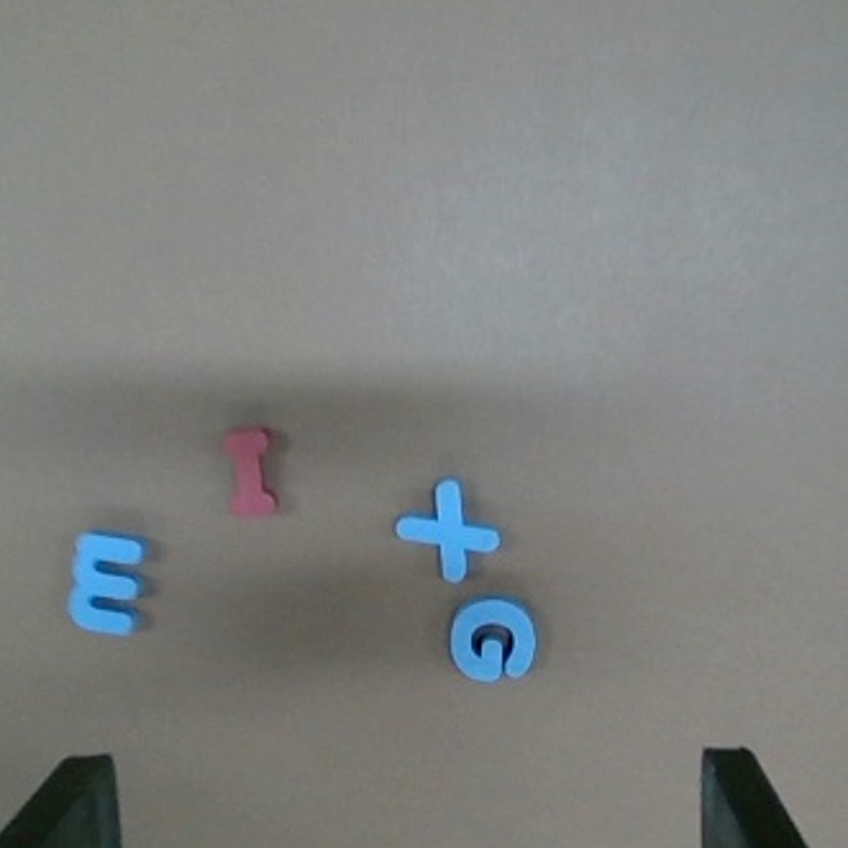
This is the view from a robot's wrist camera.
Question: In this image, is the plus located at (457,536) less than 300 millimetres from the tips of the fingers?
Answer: yes

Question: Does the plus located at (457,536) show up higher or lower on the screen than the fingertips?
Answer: higher

